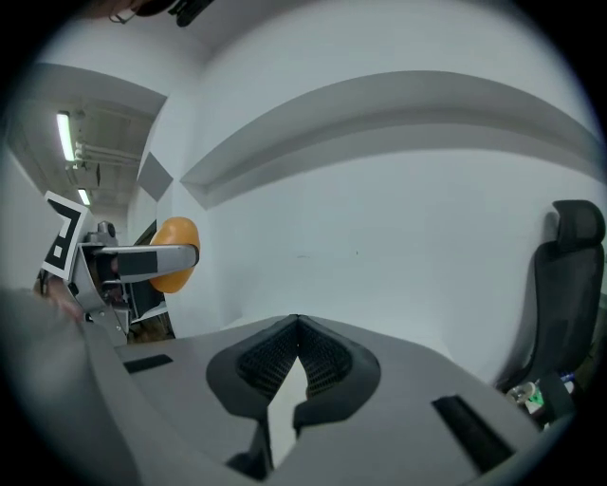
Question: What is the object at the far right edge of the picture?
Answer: It is a black office chair with a headrest.

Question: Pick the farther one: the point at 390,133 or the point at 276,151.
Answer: the point at 276,151

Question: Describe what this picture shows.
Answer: A fisheye view from a gripper in a white-walled room shows its black ridged jaws in front, another gripper with an orange rounded object on the left, and a black chair on the right.

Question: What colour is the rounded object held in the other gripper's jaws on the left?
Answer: Orange

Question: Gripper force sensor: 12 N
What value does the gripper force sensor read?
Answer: The gripper force sensor reads 12 N.

